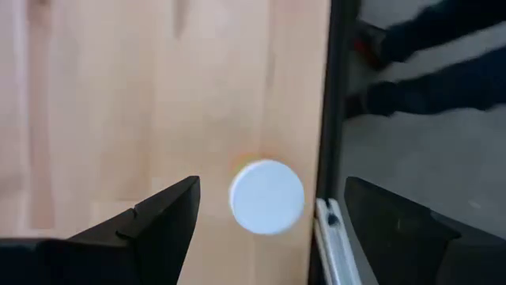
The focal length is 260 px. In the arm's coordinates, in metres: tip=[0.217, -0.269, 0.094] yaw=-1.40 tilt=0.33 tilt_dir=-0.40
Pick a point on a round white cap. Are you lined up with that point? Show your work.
Round white cap: pixel (266, 196)
Where the gripper would land: (255, 168)
Error right in the image ≈ 0.007 m
Error up in the image ≈ -0.019 m
Image right, in the arm's axes = (cos(yaw), sin(yaw)) = (cos(-1.40), sin(-1.40)) = (0.170, -0.985)
Image up, in the arm's axes = (-sin(yaw), cos(yaw)) = (0.985, 0.170)
Move = error right × image right + error up × image up = 0.007 × (0.170, -0.985) + (-0.019) × (0.985, 0.170) = (-0.018, -0.010) m
Target = tip + move = (0.217, -0.269) + (-0.018, -0.010) = (0.199, -0.279) m
Length of the move = √((-0.018)² + (-0.010)²) = 0.021 m
Lined up (within 0.02 m)? 0.021 ≥ 0.02, so no
